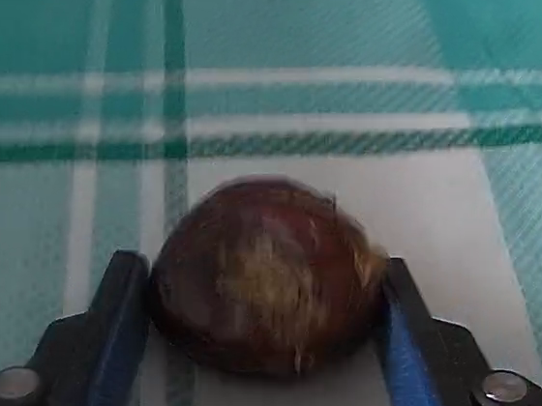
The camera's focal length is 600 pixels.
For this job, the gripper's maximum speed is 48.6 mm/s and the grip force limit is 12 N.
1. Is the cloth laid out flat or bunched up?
The cloth is laid out flat.
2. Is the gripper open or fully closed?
The gripper is open, with its two fingers apart on either side of the round item.
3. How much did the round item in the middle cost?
Can't tell from the photo.
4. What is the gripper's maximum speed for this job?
The gripper's maximum speed is 48.6 mm/s.
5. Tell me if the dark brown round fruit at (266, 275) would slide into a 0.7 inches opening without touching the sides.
no
